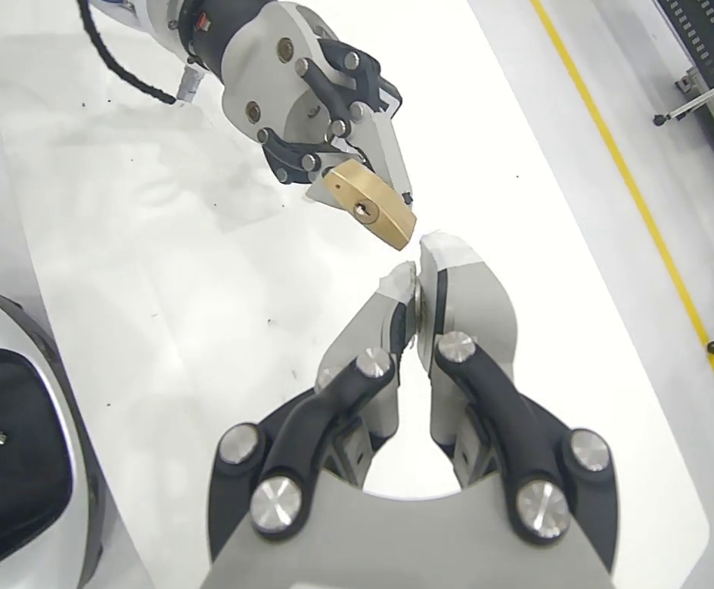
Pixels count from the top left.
(1) What is the distance between point 161,365 and point 223,358, measured point to point? (Unit: millimeters) Format: JSON
Solution: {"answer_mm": 48}
(2) Length of the straight line joining the brass padlock at 370,212 and point 112,382? (Unit: millimeters) Format: JSON
Solution: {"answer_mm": 268}
(3) Is point 35,382 nearer to the point the photo was taken from than point 223,358? Format: JSON
Solution: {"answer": false}
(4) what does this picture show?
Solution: it shows two robot grippers working over a white surface, with one of them holding a gold-coloured lock.
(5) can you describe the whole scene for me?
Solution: two robot grippers face each other over a white table, and the one at the top is holding a brass padlock with its keyhole showing. the gripper in the foreground has its fingers nearly closed around something thin. there's a pale floor with a yellow line on the right and a rounded black and white object on the left.
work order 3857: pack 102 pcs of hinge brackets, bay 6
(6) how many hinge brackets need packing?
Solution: 102 pcs
(7) Which has more distance from the camera: the brass padlock at 370,212 or point 585,85? Format: JSON
Solution: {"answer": "point 585,85"}
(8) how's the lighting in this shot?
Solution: it's bright, with the white surface looking washed out in places.
